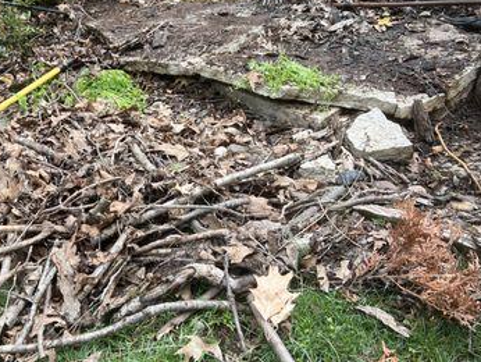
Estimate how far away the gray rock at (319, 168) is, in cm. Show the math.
Edge pixels: (299, 168), (336, 168)
True size ≈ 18.7 cm
Apparent size = 336 - 299 = 37 px
Focal length ≈ 580 px
Depth = focal length * true size / apparent size = 580 * 18.7 / 37 = 293.1 cm
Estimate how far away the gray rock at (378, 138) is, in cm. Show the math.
Edge pixels: (344, 142), (411, 142)
True size ≈ 35.2 cm
Apparent size = 411 - 344 = 67 px
Depth = focal length * true size / apparent size = 580 * 35.2 / 67 = 304.7 cm
